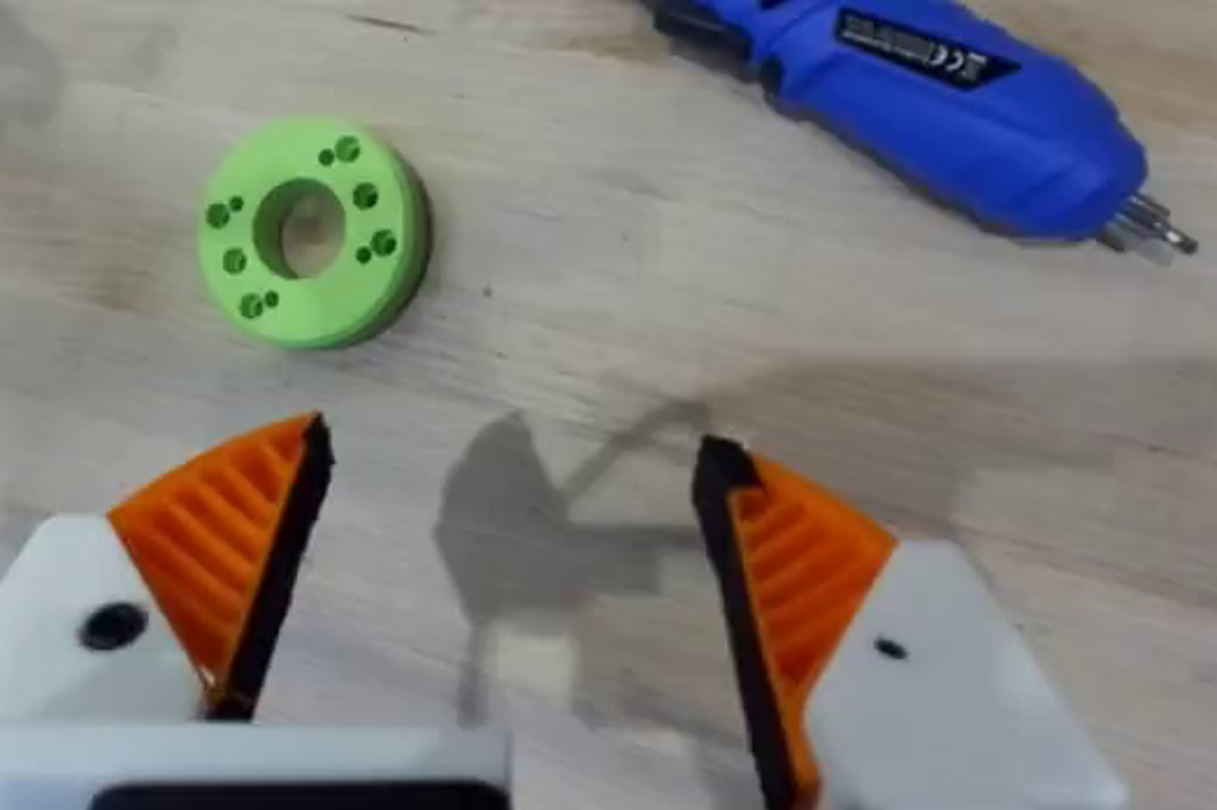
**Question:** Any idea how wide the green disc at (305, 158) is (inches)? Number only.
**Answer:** 3.5

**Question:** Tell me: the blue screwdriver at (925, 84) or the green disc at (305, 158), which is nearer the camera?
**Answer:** blue screwdriver

